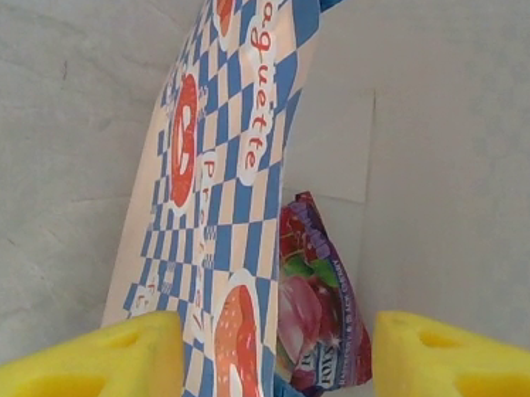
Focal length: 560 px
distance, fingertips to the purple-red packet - 25.7cm
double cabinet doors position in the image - Not in view
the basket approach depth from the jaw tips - Not in this picture
